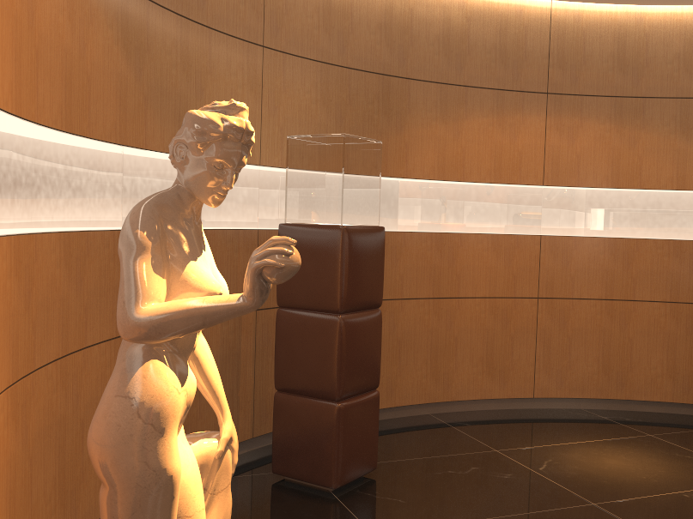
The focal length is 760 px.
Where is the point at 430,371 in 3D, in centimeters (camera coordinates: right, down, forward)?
(66, 88, 597)

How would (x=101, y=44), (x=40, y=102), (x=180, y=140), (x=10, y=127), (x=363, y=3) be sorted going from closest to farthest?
(x=180, y=140) → (x=10, y=127) → (x=40, y=102) → (x=101, y=44) → (x=363, y=3)

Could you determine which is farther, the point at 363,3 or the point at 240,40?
the point at 363,3

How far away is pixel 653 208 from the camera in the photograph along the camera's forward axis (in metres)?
6.19

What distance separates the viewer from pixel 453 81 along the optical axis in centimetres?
588

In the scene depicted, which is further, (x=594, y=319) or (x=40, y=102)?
(x=594, y=319)

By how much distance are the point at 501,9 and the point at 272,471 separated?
3.93 m

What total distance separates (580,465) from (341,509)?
68.7 inches

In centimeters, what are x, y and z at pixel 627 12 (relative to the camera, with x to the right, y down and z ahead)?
(228, -200, 612)

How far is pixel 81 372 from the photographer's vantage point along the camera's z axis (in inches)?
131

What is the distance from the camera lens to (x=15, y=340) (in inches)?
105

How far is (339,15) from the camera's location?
5288mm

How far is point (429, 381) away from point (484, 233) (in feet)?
4.11

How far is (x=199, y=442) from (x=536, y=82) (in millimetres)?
4793

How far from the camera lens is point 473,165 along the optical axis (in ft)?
19.7

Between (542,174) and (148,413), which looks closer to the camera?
(148,413)

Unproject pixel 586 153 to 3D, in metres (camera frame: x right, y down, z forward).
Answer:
(1.96, -0.87, 6.18)

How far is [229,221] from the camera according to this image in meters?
4.62

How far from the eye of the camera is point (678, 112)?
6121 mm

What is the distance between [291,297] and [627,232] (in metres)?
3.26

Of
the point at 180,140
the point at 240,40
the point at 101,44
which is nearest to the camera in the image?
the point at 180,140

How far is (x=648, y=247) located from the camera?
6.21m

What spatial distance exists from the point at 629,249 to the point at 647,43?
1.68m
